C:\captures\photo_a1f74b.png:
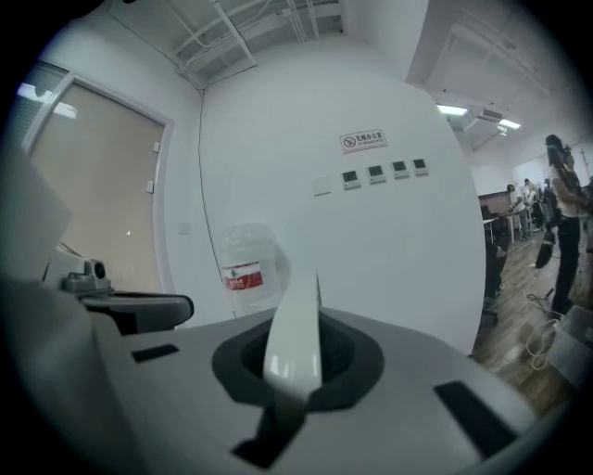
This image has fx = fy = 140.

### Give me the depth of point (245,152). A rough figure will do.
Somewhere near 81 cm.

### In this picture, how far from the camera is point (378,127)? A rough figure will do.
Approximately 61 cm.

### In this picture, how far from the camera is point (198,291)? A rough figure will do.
It's 89 cm away.

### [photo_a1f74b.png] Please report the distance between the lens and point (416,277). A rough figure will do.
Maybe 57 cm.

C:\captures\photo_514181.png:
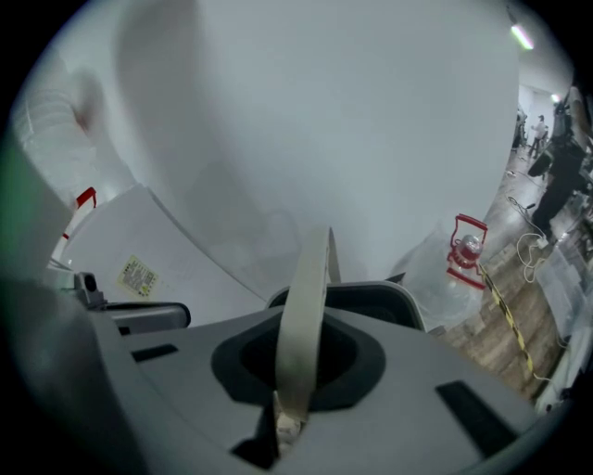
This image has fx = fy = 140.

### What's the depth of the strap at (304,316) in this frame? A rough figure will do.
Roughly 8 cm.

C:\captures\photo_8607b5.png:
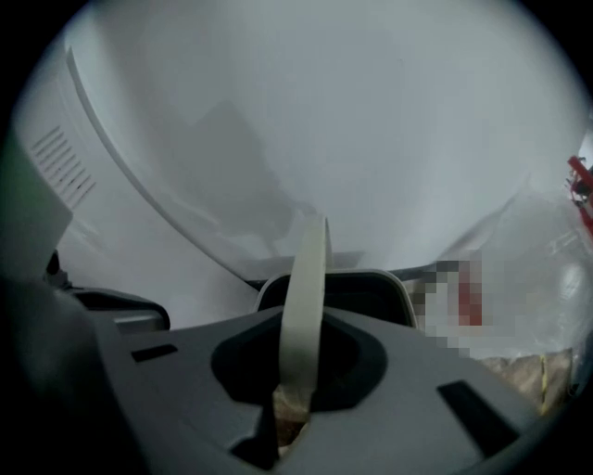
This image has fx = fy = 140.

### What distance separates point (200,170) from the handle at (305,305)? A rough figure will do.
roughly 19 cm

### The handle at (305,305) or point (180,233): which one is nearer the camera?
Should be the handle at (305,305).

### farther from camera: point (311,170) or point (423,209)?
My answer is point (423,209).

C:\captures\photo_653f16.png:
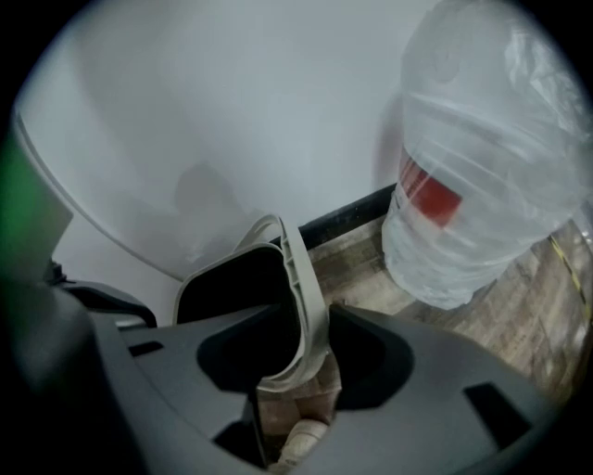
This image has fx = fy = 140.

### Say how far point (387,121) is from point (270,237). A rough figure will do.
Around 36 cm.

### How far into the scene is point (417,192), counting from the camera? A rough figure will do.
15 cm from the camera.

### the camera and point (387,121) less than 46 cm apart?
yep

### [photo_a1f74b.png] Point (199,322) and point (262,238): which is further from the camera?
I'd go with point (199,322).

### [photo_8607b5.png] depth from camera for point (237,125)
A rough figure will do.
The depth is 11 cm.

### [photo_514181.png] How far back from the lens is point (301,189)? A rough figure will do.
Approximately 27 cm.

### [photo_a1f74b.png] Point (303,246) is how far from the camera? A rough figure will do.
Point (303,246) sits about 72 cm away.

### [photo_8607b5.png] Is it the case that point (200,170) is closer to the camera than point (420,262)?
yep

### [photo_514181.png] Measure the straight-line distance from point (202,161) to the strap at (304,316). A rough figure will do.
They're about 29 cm apart.

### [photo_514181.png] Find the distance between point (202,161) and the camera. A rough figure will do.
It's 20 cm away.

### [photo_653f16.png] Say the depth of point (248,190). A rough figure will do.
24 cm from the camera.

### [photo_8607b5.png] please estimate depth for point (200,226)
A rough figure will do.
23 cm from the camera.

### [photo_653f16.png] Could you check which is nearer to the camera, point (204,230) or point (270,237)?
That's point (204,230).

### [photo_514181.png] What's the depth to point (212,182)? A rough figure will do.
Looks like 24 cm.

